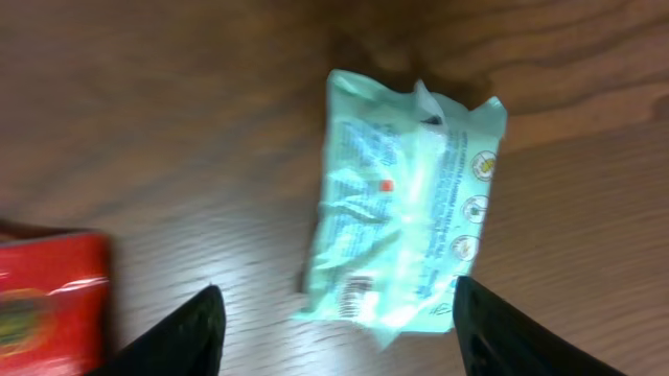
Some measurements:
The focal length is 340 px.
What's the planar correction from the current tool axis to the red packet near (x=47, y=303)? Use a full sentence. The sideways and vertical offset from the gripper's axis to the red packet near (x=47, y=303) is 5.1 in to the left and 1.6 in down.
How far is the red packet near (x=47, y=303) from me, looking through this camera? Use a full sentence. As far as I can tell, the red packet near (x=47, y=303) is 6.1 in from the camera.
